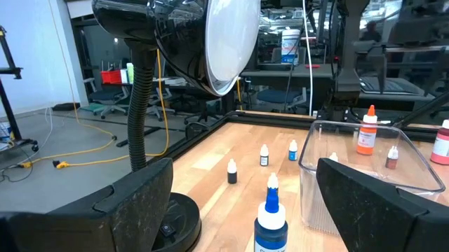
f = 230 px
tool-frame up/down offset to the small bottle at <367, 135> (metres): down: 0.110
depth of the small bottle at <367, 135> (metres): 0.447
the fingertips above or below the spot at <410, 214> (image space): above
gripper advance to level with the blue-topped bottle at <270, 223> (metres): 0.075
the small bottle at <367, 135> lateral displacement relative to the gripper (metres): right: 0.268
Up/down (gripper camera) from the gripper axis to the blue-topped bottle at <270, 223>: down
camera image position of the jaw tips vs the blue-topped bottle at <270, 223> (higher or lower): higher
